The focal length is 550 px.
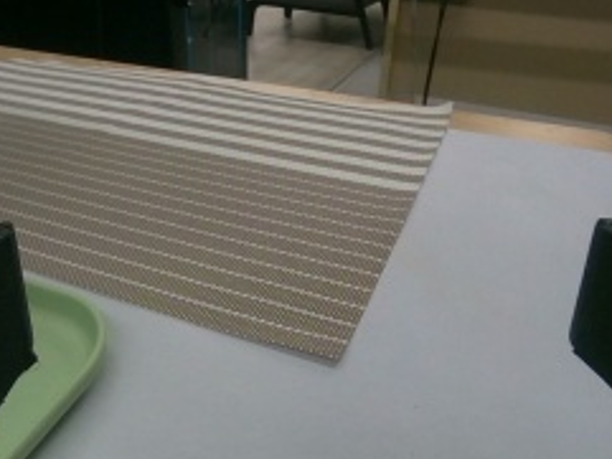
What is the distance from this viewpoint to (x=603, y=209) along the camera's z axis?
0.328m

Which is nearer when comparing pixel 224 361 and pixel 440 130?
pixel 224 361

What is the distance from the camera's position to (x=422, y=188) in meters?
0.342

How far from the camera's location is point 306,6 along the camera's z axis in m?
3.138

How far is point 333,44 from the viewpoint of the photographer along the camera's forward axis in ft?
11.337

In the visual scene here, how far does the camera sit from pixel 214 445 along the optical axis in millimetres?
179

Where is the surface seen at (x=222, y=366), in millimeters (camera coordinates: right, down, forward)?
(-33, 53, 209)

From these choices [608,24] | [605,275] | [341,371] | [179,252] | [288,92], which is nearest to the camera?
[605,275]

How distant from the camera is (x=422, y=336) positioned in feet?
0.752

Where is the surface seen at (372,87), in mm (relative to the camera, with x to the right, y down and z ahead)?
(315, -692, 2758)

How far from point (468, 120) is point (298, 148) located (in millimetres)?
183

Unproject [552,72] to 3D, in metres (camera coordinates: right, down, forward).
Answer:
(0.610, -0.391, 1.441)

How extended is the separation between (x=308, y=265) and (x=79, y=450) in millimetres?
132

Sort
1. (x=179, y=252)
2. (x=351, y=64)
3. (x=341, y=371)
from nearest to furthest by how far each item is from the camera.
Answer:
(x=341, y=371) < (x=179, y=252) < (x=351, y=64)

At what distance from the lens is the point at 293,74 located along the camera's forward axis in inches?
114.37

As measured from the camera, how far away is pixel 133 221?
0.955 feet

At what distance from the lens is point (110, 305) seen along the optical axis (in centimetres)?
23.5

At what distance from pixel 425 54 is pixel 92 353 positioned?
1.467 meters

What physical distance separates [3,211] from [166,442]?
0.608 feet

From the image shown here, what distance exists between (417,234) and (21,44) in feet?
4.368

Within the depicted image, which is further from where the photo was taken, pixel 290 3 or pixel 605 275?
pixel 290 3

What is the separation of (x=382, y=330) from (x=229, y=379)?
0.220 ft

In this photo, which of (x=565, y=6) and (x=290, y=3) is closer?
(x=565, y=6)
